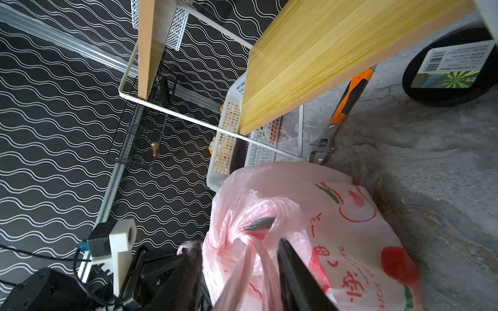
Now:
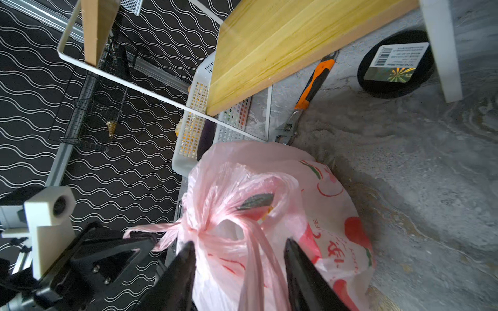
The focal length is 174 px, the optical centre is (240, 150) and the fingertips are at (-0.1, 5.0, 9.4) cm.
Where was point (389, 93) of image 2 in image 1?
[447, 100]
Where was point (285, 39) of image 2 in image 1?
[317, 58]
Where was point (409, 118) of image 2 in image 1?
[478, 128]
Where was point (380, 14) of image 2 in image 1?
[426, 24]
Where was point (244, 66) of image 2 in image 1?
[275, 86]
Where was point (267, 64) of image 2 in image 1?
[299, 84]
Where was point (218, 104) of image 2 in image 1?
[249, 124]
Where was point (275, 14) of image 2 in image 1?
[305, 35]
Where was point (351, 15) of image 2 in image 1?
[390, 28]
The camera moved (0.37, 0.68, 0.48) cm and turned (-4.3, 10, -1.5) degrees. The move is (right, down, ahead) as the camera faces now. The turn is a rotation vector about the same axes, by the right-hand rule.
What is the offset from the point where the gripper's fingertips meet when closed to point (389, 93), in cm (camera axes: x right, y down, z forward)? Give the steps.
Same point in image 1: (447, 100)
Lens distortion: small
Corrected for the turn = (447, 100) rotated by (4.3, -10, 1.5) degrees = (390, 99)
Shift in y = 99 − 93 = 6 px, too small to triangulate
Estimated depth ≈ 22.9 cm
Right of the camera ≈ 19.8 cm
Down from the camera ≈ -7.1 cm
Offset = (right, down, depth) − fingertips = (19.8, -7.1, 22.9) − (-0.1, 5.0, 9.4) = (19.9, -12.1, 13.5) cm
Would closing now pinch that exact spot? no
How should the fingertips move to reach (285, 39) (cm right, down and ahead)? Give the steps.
Same point in image 1: (317, 58)
Lens distortion: small, but non-square pixels can throw off triangulation
Estimated depth ≈ 19.4 cm
Right of the camera ≈ 5.1 cm
Down from the camera ≈ -11.6 cm
Offset = (right, down, depth) − fingertips = (5.1, -11.6, 19.4) − (-0.1, 5.0, 9.4) = (5.2, -16.6, 10.0) cm
Would closing now pinch that exact spot? no
